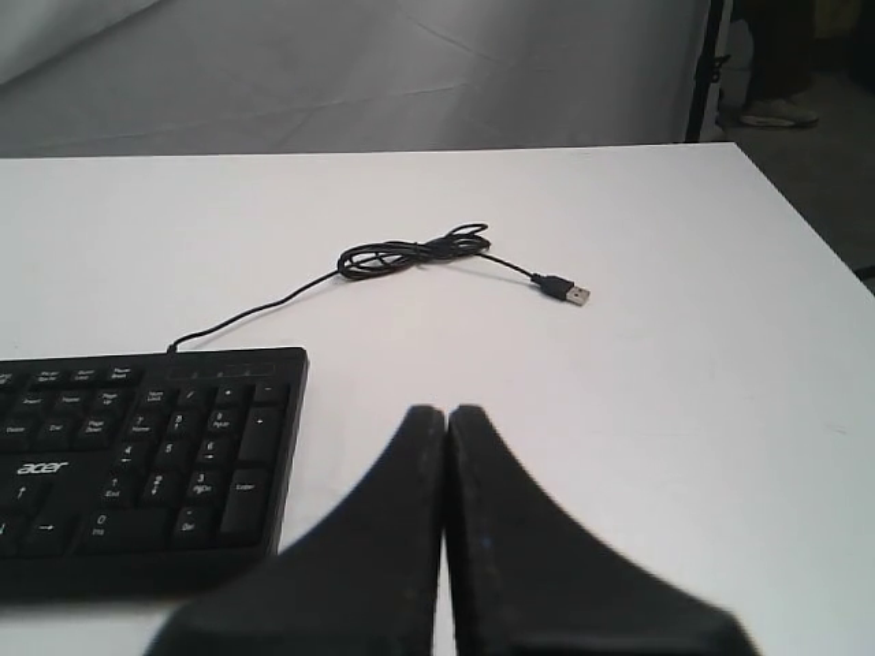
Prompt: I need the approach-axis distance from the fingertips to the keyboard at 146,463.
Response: Around 16.9 cm

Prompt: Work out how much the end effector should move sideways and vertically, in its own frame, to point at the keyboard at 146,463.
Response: Left: 13.4 cm, down: 10.8 cm

